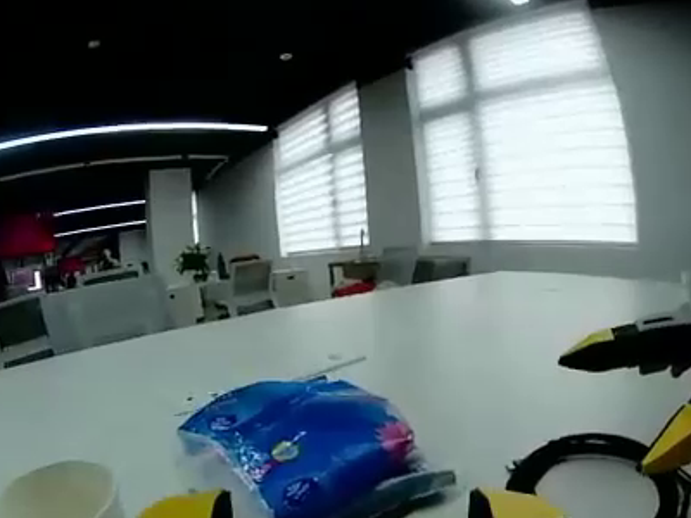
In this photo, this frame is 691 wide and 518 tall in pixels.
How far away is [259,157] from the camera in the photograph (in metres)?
5.410

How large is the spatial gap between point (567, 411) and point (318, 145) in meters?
4.245

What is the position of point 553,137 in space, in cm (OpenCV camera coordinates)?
(136.2, -87.9, 207.9)

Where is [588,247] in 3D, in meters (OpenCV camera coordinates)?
(1.519, -0.136, 1.948)

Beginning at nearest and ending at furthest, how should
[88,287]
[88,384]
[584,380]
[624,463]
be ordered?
[624,463], [584,380], [88,384], [88,287]

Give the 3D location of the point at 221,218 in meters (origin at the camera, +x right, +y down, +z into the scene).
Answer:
(-2.180, -0.771, 6.243)

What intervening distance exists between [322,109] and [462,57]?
197.6 cm

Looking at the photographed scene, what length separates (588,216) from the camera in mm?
1941

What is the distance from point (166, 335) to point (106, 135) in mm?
4386

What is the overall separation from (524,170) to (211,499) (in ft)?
8.675

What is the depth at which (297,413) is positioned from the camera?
0.215 m

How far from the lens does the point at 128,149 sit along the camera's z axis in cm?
448.5

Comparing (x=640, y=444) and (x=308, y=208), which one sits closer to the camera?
(x=640, y=444)

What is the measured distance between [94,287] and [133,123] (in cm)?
334.5

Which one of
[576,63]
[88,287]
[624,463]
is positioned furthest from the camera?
[576,63]

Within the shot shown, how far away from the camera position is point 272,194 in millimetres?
5165

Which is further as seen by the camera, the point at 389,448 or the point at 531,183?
the point at 531,183

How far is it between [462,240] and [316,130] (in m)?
2.389

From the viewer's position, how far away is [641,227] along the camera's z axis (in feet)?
5.391

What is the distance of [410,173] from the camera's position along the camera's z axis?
10.246 feet

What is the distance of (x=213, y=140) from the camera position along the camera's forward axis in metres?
5.136

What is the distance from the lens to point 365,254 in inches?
144.67
